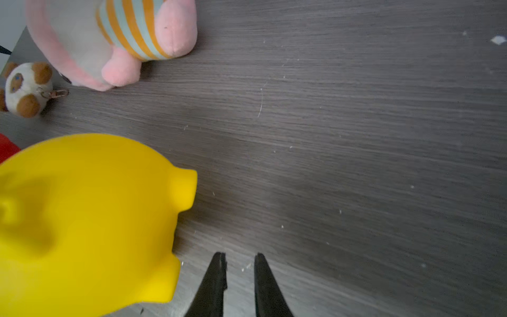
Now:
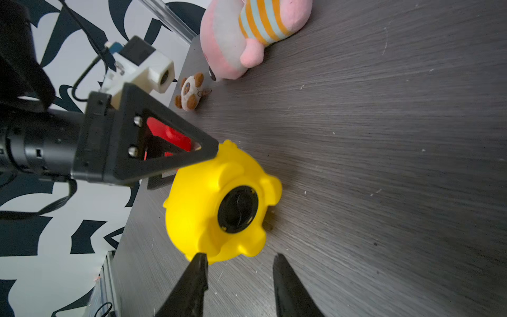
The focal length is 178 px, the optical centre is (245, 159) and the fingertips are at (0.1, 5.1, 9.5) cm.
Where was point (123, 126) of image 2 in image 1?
out of view
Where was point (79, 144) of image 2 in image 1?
out of view
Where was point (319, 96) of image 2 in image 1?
[201, 144]
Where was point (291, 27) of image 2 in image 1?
[171, 53]
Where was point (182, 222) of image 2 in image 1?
out of view
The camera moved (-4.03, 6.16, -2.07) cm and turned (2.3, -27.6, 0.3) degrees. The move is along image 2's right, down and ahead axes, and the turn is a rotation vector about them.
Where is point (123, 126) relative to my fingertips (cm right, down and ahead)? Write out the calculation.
Match in image 1: out of view, so can't triangulate
Depth by eye ≈ 11.7 cm
Right of the camera ≈ -8.0 cm
Down from the camera ≈ -2.0 cm
Offset = (right, down, depth) - fingertips = (-8.0, -2.0, 11.7) - (0.1, 5.1, 9.5) = (-8.1, -7.1, 2.2) cm
If I closed now, would that point be between the fingertips? no
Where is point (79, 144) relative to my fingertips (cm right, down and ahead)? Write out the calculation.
Match in image 1: out of view, so can't triangulate
Depth by eye ≈ 11.6 cm
Right of the camera = (x - centre x) · depth / focal length = (79 - 245) · 11.6 / 178 = -10.8 cm
Down from the camera = (y - centre y) · depth / focal length = (144 - 159) · 11.6 / 178 = -1.0 cm
Offset = (right, down, depth) - fingertips = (-10.8, -1.0, 11.6) - (0.1, 5.1, 9.5) = (-10.9, -6.1, 2.1) cm
If I closed now, would that point be between the fingertips? no
